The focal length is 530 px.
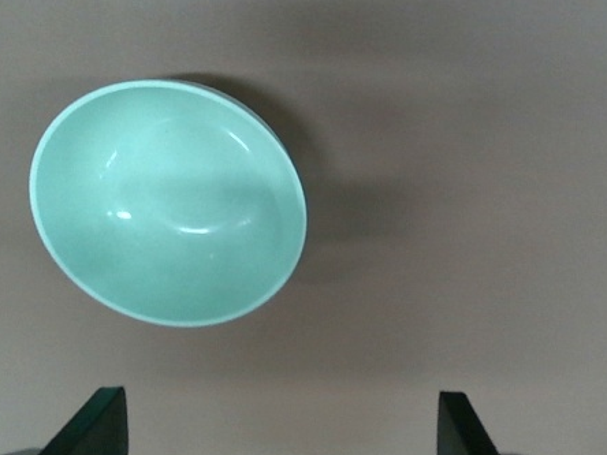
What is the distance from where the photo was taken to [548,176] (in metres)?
0.30

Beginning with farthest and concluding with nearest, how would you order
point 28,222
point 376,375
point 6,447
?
point 6,447 > point 376,375 > point 28,222

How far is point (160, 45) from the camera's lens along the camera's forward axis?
0.27 meters

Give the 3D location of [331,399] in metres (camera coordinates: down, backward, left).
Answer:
(0.125, -0.389, -0.021)

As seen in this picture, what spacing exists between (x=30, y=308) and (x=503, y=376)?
0.33 m

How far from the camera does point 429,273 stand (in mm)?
334

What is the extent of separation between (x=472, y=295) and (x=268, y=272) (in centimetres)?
13.9

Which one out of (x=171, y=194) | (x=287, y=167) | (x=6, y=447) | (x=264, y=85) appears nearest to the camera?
(x=287, y=167)

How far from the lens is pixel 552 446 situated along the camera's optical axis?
1.330 ft

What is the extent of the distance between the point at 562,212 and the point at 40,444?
1.374 ft

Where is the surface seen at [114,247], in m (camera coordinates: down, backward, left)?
(0.011, -0.306, 0.108)

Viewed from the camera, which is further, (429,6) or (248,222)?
(248,222)

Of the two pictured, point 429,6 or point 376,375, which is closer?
point 429,6

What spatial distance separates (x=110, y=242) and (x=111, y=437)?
17.9 cm

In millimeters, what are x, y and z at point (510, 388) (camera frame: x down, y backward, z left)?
(116, -378, -149)

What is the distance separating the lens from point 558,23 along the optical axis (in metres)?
0.26

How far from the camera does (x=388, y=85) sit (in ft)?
0.91

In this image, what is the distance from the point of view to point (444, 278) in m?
0.33

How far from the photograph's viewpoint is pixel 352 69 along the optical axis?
0.28m

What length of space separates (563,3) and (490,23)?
37 mm

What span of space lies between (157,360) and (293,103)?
20.9cm

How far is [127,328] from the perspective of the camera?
36.6 centimetres

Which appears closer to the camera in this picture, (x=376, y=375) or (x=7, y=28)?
(x=7, y=28)
